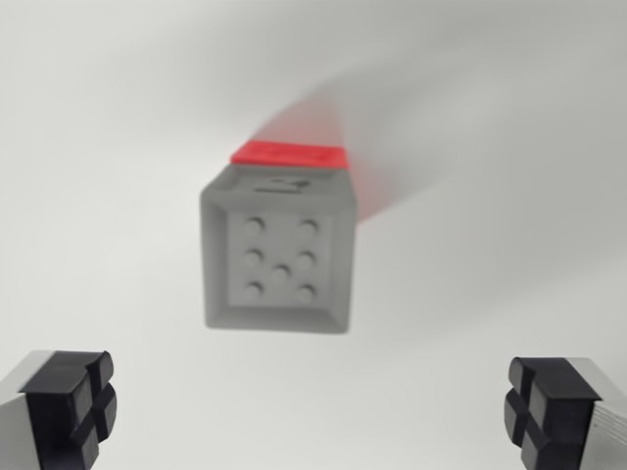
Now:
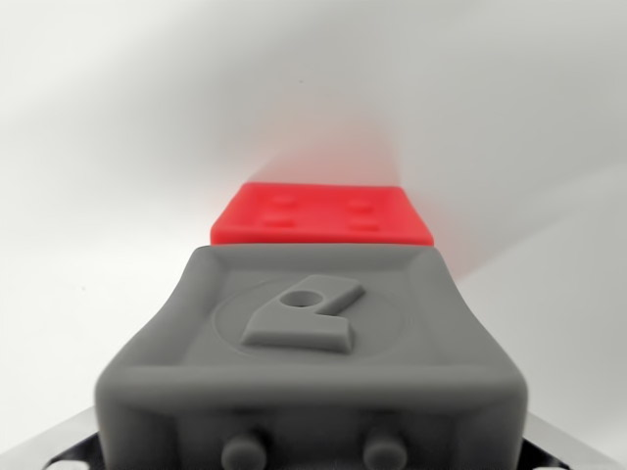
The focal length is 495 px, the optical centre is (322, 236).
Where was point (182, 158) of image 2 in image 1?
[211, 123]
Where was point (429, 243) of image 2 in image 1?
[345, 167]
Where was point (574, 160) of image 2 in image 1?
[448, 135]
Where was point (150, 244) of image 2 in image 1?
[188, 176]
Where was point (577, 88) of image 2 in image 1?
[449, 91]
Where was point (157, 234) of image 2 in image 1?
[192, 170]
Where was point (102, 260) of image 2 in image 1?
[157, 186]
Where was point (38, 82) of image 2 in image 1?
[127, 73]
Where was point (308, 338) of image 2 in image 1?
[276, 190]
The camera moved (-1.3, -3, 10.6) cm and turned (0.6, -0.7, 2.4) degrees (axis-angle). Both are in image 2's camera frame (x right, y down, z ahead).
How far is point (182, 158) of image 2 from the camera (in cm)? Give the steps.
In image 1: (211, 123)
Lens distortion: small
Corrected for the turn = (211, 123) rotated by (-0.6, 0.7, -2.4) degrees = (213, 133)
Disparity in x = 213 - 182 = 31 px
Pixels from centre = 213 - 322 = -109 px
Depth = (focal length * move right - pixels from centre * move ahead) / disparity = (495 * (-1.3) - (-109) * 10.6) / 31 = (-643.5 - (-1155.4)) / 31 = 511.9 / 31 = 16.5 cm
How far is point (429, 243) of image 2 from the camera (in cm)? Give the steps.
In image 1: (345, 167)
Lens distortion: small
Corrected for the turn = (345, 167) rotated by (-0.6, 0.7, -2.4) degrees = (348, 171)
Disparity in x = 348 - 429 = -81 px
Pixels from centre = 348 - 322 = 26 px
Depth = (focal length * move right - pixels from centre * move ahead) / disparity = (495 * (-1.3) - 26 * 10.6) / (-81) = (-643.5 - 275.6) / (-81) = -919.1 / (-81) = 11.3 cm
